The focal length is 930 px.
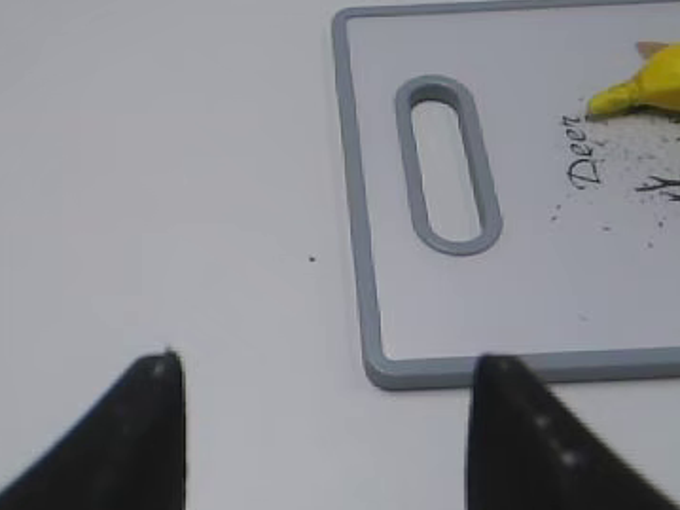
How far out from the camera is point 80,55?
50.1 centimetres

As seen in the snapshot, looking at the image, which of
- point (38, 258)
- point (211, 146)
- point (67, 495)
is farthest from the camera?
point (211, 146)

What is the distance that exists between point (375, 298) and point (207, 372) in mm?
78

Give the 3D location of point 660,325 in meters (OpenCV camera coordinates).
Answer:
(0.131, 0.028, 0.393)

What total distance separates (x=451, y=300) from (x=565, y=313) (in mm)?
47

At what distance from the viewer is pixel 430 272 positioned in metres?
0.41

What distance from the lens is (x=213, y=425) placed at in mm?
373

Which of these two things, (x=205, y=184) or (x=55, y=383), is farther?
(x=205, y=184)

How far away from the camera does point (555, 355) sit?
0.38 metres

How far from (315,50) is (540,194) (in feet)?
0.49

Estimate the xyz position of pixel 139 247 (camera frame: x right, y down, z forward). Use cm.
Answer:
(-9.2, -0.3, 42.4)

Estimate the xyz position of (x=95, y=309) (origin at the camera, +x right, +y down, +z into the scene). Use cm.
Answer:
(-10.6, 2.4, 40.5)

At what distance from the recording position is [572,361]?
15.09 inches

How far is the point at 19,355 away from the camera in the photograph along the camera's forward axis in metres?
0.39

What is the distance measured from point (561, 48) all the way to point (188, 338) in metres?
0.25

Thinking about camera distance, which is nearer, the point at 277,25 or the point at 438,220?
the point at 438,220

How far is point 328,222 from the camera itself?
1.416 feet

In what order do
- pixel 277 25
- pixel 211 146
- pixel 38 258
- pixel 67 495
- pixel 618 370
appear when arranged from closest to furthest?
pixel 67 495
pixel 618 370
pixel 38 258
pixel 211 146
pixel 277 25

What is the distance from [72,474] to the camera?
8.9 cm

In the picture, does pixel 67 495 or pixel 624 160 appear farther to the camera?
pixel 624 160

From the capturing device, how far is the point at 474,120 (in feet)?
1.52

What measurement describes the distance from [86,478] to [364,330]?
30.7 cm

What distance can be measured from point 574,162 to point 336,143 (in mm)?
115
